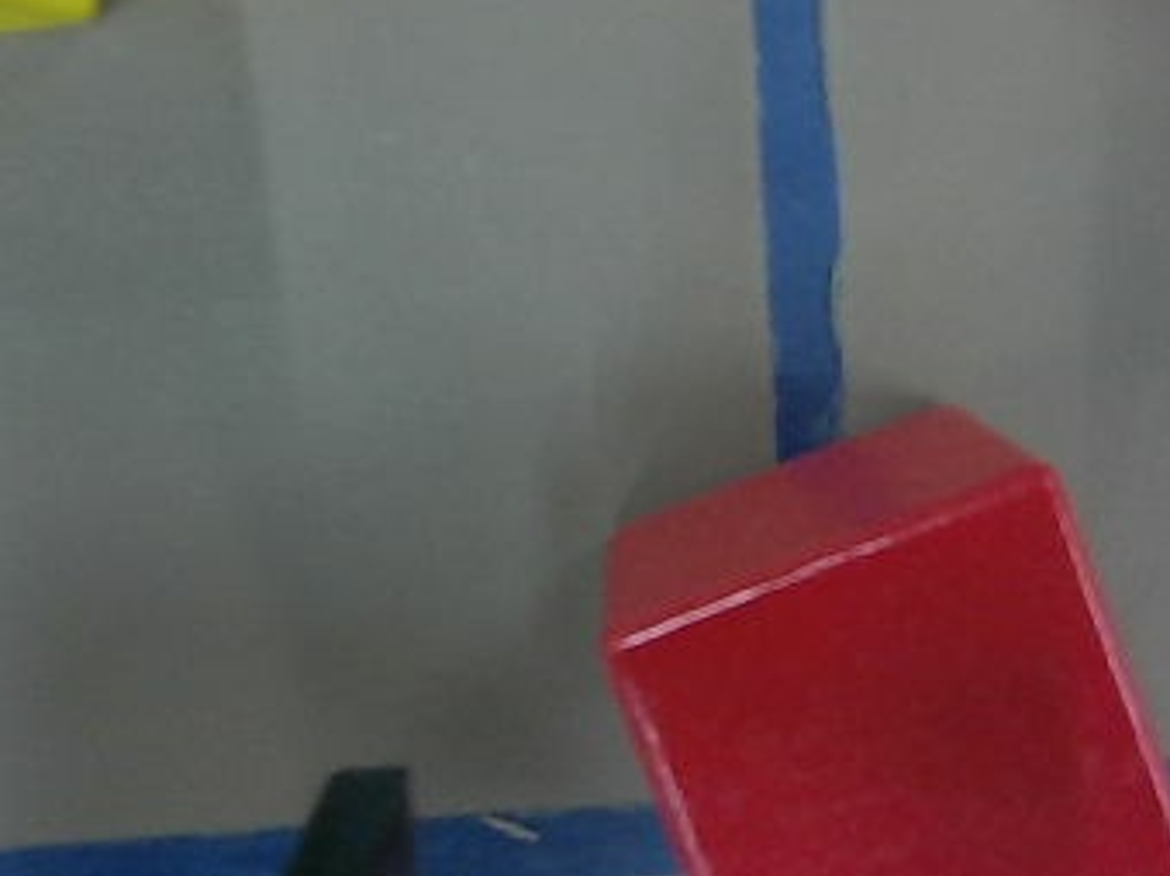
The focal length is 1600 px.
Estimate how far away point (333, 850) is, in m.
0.13
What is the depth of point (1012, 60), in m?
0.20
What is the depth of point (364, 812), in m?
0.14
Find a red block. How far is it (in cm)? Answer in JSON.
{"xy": [916, 791], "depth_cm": 16.0}
